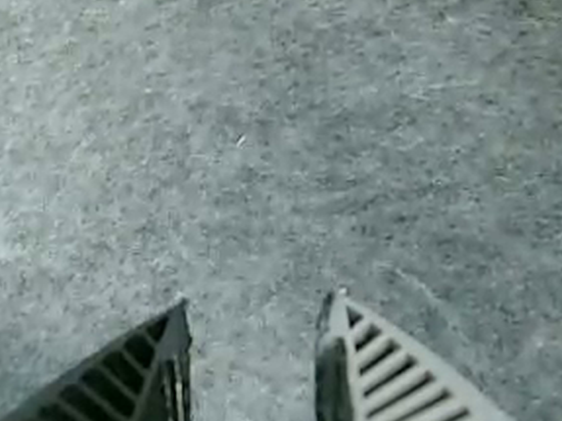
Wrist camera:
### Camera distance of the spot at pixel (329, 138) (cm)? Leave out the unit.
22.0

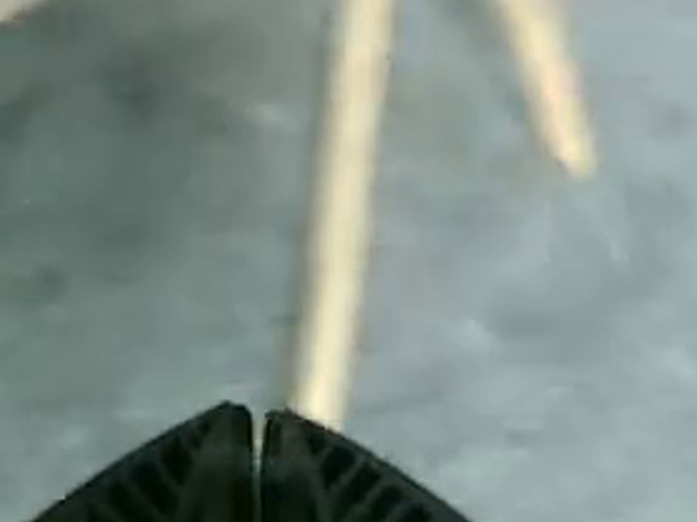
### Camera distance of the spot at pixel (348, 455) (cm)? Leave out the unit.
11.8

